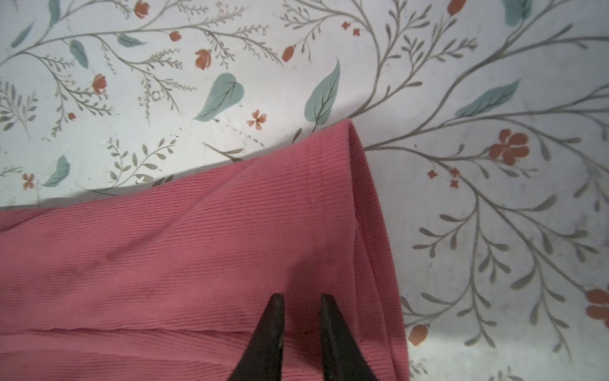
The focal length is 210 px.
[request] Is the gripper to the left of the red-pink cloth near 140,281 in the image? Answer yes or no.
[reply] no
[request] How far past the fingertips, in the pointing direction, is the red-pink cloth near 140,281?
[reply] 2.5 cm along the approach axis.
